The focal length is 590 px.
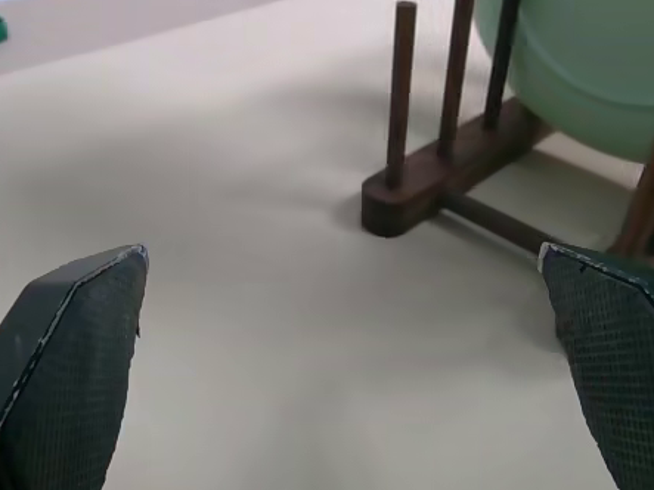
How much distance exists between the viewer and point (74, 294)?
0.07 m

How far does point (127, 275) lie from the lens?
9.2 cm

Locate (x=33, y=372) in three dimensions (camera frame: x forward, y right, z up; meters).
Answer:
(0.061, -0.032, -0.014)

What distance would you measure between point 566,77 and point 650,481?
0.21 m

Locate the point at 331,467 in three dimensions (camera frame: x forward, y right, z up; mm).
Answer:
(168, 1, -63)

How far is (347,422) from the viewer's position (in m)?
0.18

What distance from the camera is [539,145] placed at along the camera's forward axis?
31.7 cm

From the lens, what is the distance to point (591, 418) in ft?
0.30

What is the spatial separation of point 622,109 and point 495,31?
0.06 m

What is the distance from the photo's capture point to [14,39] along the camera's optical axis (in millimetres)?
473

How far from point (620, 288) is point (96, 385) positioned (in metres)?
0.07

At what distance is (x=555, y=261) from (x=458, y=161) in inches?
6.92

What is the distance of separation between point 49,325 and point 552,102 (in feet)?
0.82

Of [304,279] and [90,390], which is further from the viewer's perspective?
[304,279]

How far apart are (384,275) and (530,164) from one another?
4.57 inches

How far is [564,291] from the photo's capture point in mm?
100

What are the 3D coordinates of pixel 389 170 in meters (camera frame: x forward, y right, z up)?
(0.247, 0.026, 0.032)

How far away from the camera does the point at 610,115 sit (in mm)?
247

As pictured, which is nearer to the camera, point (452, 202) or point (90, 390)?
point (90, 390)

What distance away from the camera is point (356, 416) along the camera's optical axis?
18.1cm
